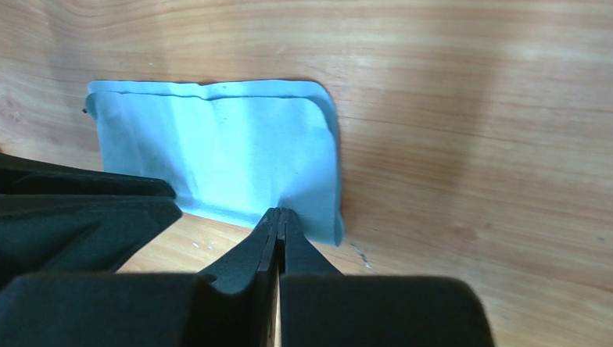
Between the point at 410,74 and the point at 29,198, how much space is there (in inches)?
5.82

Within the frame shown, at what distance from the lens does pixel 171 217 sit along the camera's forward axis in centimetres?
16.1

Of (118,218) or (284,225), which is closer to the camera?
(284,225)

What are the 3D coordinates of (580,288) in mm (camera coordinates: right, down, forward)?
(90, 38, 112)

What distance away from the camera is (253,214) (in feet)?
0.519

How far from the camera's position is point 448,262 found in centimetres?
12.8

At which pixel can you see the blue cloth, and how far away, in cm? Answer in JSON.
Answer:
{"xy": [224, 152], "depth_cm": 15.0}

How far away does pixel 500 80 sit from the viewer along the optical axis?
96 millimetres

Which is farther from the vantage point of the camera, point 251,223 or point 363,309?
point 251,223

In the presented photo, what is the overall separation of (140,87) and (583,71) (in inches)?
6.50

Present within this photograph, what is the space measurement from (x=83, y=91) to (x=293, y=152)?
12.8 cm

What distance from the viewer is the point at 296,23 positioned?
11.3 cm

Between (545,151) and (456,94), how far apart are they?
0.099 ft

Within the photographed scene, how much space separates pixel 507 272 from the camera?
12.0 centimetres

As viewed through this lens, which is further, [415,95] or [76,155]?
[76,155]

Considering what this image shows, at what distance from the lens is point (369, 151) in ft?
0.400

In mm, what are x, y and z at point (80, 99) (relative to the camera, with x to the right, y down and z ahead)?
(-125, -41, 180)

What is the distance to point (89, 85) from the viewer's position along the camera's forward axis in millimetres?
170
